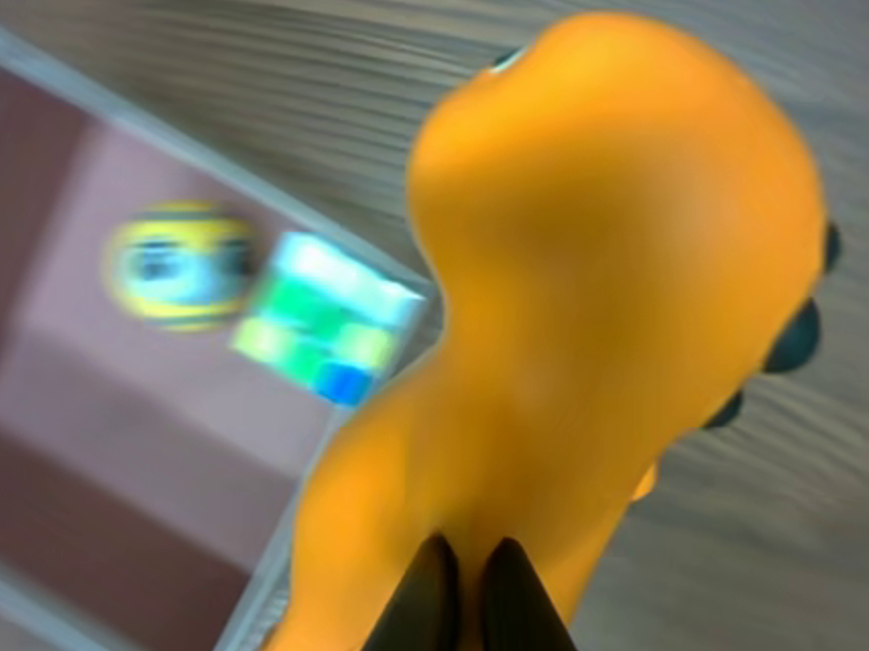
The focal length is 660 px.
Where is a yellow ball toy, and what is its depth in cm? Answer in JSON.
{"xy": [178, 259], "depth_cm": 26.7}
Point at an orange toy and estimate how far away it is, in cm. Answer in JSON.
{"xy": [540, 422], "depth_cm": 8.8}
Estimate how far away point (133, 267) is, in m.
0.267
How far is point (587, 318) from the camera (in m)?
0.088
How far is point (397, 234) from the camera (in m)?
0.312
